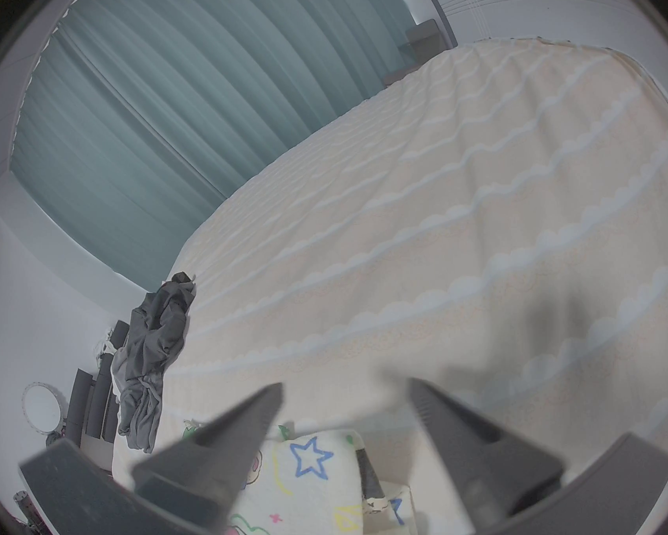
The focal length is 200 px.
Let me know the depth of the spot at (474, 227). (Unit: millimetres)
155 millimetres
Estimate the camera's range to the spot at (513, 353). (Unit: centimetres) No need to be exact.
9 centimetres
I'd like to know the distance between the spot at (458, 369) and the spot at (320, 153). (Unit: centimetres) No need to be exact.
62 centimetres
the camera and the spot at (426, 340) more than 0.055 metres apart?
yes
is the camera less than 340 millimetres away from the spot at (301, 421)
yes
